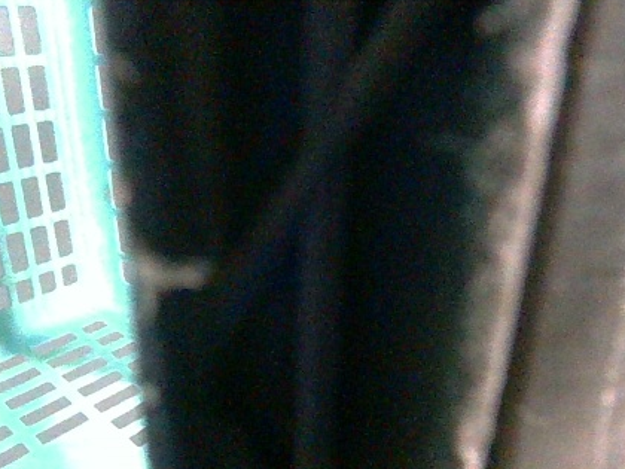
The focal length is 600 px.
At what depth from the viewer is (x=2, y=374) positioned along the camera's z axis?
0.289 meters

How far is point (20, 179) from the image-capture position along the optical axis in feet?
1.001

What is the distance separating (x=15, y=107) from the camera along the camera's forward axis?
294 millimetres

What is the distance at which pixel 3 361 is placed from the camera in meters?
0.299

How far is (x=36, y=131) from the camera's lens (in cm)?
30.4
